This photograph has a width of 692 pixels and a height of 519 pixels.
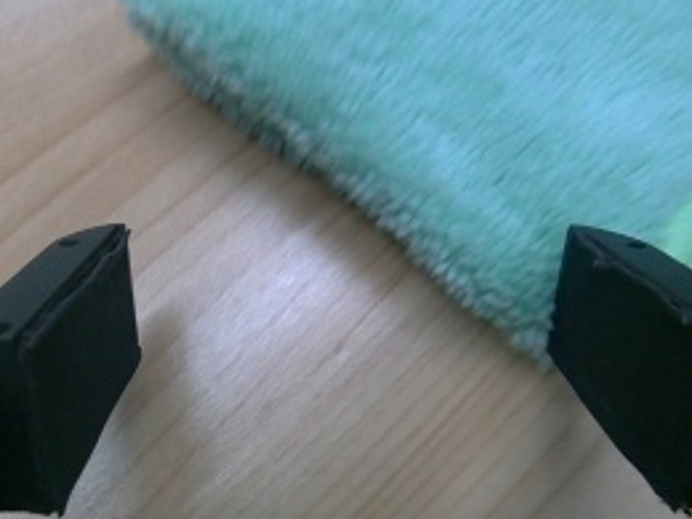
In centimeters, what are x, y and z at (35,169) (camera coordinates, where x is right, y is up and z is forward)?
(-6.8, 2.0, 12.2)

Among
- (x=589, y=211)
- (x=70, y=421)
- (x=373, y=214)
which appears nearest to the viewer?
(x=70, y=421)

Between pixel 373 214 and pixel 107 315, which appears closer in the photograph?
pixel 107 315

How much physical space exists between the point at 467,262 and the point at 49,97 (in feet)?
0.33

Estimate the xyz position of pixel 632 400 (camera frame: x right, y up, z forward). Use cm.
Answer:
(3.8, -1.9, 7.9)

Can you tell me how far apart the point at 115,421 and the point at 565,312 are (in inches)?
3.17

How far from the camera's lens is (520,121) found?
104 millimetres

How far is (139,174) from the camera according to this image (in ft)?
0.41

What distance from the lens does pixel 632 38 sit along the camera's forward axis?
0.376 feet

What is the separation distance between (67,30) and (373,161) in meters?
0.09

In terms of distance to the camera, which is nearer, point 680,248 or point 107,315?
point 107,315

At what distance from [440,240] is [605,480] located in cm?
5.4

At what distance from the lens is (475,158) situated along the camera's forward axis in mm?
101

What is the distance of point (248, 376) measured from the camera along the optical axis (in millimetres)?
108

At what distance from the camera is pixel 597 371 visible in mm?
86

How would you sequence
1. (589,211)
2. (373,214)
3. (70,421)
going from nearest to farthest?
1. (70,421)
2. (589,211)
3. (373,214)

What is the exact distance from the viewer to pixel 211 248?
118 millimetres

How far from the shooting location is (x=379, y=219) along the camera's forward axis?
0.12 meters

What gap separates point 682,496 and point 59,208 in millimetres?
118

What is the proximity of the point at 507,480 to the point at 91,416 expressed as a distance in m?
0.07

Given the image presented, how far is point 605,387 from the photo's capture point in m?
0.08

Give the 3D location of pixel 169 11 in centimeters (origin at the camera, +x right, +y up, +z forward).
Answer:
(-3.8, 5.3, 12.3)
